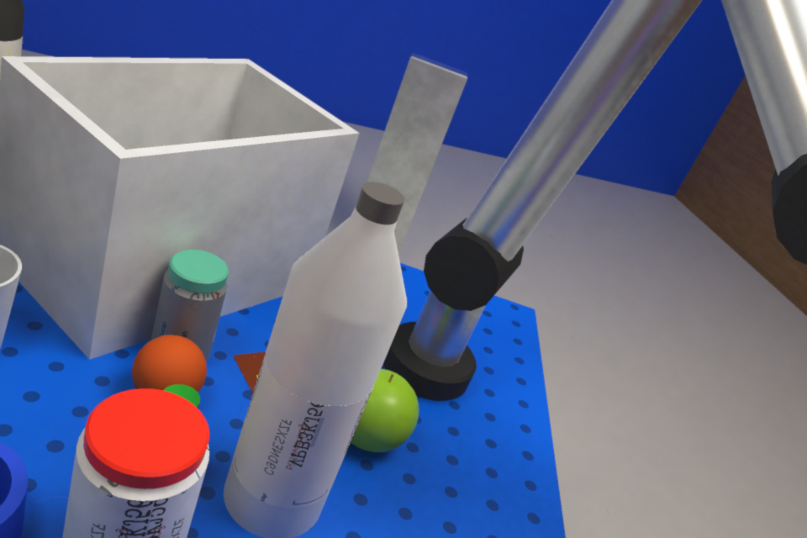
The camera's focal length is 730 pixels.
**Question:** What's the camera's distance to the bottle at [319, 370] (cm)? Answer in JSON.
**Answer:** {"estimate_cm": 51.3}

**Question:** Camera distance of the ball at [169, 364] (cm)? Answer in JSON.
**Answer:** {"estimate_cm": 64.9}

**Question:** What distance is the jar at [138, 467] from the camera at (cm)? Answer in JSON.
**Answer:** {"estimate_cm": 44.6}

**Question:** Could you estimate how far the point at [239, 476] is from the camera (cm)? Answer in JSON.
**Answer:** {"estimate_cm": 59.0}

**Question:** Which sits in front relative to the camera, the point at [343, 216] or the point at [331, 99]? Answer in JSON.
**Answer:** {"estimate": "point at [343, 216]"}

